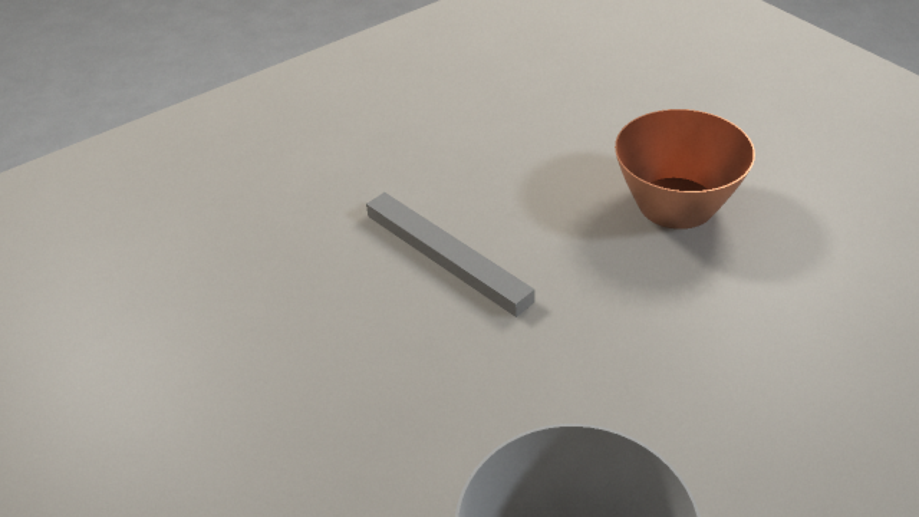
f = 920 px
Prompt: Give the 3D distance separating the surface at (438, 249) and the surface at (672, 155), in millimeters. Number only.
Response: 201

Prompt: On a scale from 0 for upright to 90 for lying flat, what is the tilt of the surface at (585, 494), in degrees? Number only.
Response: 3

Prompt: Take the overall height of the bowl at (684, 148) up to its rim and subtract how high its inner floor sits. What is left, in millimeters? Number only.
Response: 50

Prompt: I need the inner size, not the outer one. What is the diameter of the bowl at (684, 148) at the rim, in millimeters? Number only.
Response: 96

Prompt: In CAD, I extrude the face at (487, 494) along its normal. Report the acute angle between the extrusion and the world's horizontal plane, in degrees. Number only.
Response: 2

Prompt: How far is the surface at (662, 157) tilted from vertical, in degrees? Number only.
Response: 24

